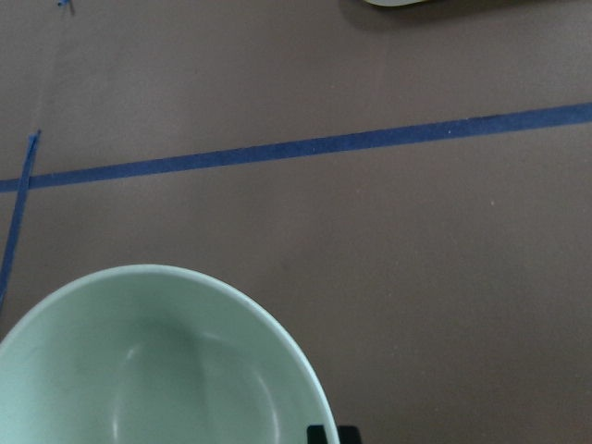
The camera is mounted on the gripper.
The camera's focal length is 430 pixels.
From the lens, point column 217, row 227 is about 24.9 centimeters away.
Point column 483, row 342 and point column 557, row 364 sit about 2.9 centimeters from each other.
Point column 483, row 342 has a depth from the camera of 18.8 centimeters.
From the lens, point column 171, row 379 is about 19.9 centimeters away.
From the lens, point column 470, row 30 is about 23.2 centimeters away.
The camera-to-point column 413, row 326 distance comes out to 19.9 centimeters.
